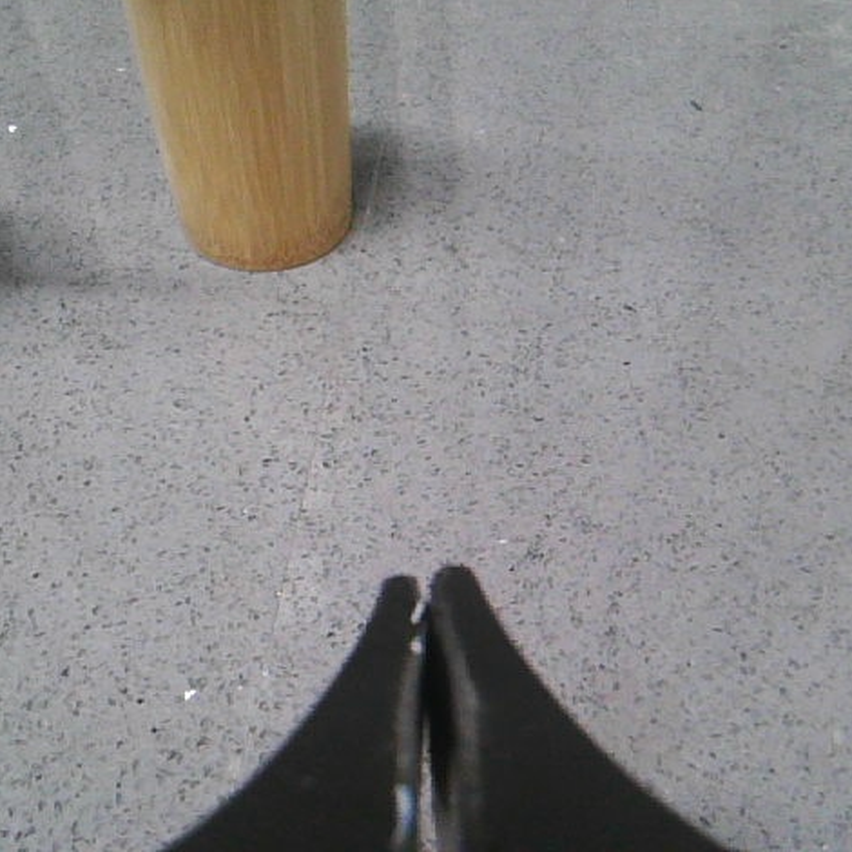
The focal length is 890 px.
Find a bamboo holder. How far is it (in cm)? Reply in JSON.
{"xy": [243, 58], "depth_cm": 31.9}
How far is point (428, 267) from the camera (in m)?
0.403
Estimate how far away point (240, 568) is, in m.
0.298
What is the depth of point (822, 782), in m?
0.257
